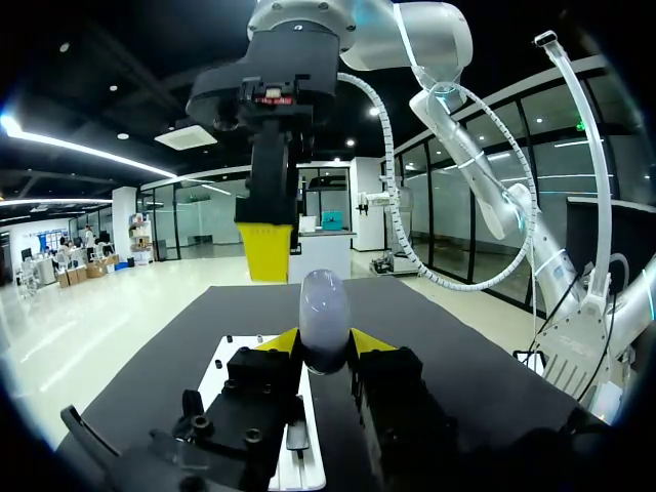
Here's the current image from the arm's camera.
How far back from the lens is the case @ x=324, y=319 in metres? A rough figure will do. 0.1
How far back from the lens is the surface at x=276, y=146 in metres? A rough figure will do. 0.1
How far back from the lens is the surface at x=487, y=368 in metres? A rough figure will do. 0.2
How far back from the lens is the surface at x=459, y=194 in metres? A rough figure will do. 2.7
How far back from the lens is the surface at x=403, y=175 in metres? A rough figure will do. 4.0
